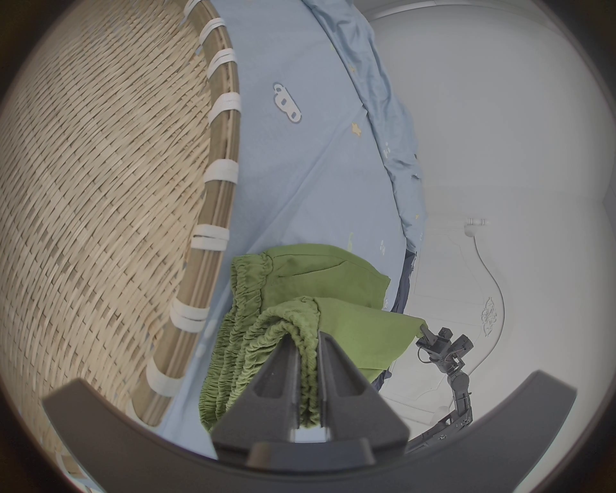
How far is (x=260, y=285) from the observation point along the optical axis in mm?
131

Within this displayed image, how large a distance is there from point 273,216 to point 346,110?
273 millimetres

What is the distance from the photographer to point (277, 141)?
15.2 centimetres

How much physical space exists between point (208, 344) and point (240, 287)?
2.23 inches

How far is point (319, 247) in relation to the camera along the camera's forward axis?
197 mm

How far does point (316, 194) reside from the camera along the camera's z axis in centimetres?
20.5

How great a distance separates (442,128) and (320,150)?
1503mm

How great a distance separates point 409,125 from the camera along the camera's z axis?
1.601 ft

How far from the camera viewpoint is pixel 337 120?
0.23 metres

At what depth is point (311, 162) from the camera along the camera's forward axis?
192 mm

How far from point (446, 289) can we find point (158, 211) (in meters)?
1.28

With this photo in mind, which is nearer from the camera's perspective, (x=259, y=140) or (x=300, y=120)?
(x=259, y=140)

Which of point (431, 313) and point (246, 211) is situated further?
point (431, 313)

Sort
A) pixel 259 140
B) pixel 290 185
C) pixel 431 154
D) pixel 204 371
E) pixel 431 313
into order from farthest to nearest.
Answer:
pixel 431 154, pixel 431 313, pixel 290 185, pixel 259 140, pixel 204 371

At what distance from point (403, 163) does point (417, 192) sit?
0.759ft

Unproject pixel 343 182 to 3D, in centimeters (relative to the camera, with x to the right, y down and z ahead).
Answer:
(5.7, -10.4, 25.5)

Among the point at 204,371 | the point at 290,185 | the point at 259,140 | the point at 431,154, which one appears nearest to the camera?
the point at 204,371

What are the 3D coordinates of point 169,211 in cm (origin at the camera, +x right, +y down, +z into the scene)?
(-7.6, -2.0, 7.4)

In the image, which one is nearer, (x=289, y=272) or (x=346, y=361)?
(x=346, y=361)

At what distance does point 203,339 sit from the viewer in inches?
4.25

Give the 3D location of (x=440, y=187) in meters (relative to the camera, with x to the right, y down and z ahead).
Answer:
(1.337, -0.597, 1.344)

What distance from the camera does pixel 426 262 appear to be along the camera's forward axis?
102.6cm

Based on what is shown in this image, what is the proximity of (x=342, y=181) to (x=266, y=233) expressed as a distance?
0.17m
